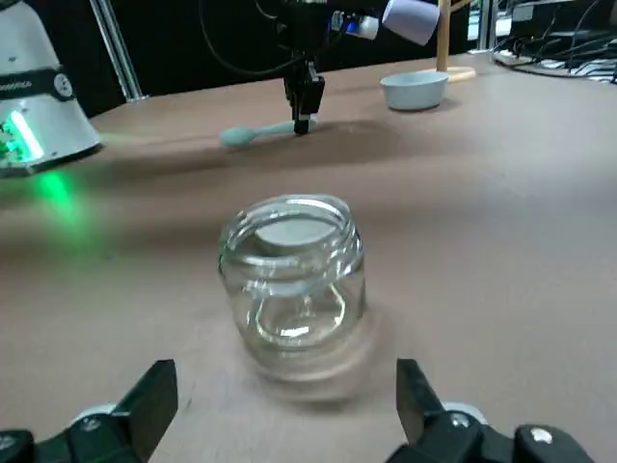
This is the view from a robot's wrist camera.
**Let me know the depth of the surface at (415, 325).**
22.3 cm.

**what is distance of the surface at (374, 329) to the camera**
22.6 cm.

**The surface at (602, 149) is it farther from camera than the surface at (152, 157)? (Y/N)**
N.

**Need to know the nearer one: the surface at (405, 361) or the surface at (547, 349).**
The surface at (405, 361).

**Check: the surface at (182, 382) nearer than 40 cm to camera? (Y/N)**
Y.

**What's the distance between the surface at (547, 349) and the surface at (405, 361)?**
11.1 cm.

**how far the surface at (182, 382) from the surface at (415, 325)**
13.9 cm.

